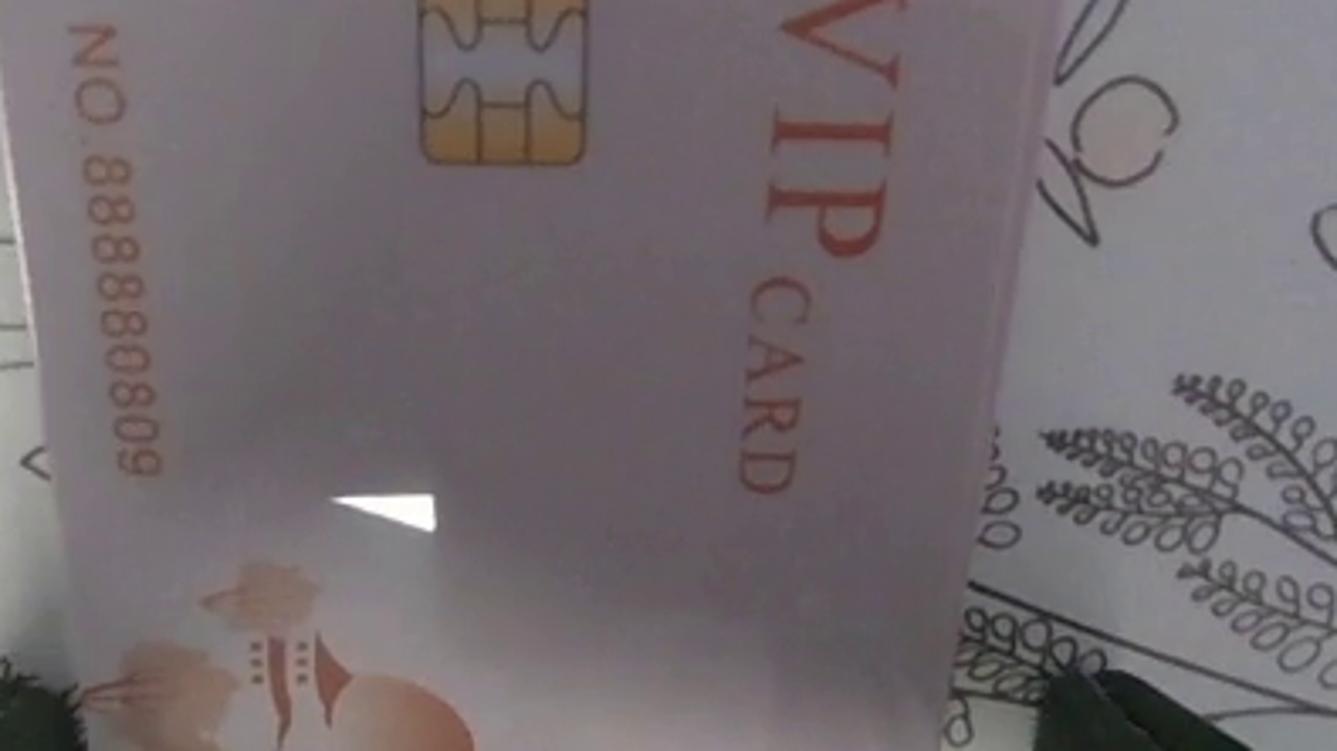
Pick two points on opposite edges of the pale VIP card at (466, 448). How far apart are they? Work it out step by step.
Physical size ≈ 5.6 cm
Edges: (49, 448), (986, 448)
Apparent size = 986 − 49 = 937 px
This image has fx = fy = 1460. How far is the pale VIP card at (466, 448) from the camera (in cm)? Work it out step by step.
Distance from the camera = focal length × physical size / apparent size = 1460 × 5.6 / 937 = 8.7 cm
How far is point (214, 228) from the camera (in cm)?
8.1
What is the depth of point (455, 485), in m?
0.09
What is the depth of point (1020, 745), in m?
0.10
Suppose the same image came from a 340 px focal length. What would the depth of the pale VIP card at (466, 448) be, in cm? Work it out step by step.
Distance from the camera = focal length × physical size / apparent size = 340 × 5.6 / 937 = 2.0 cm
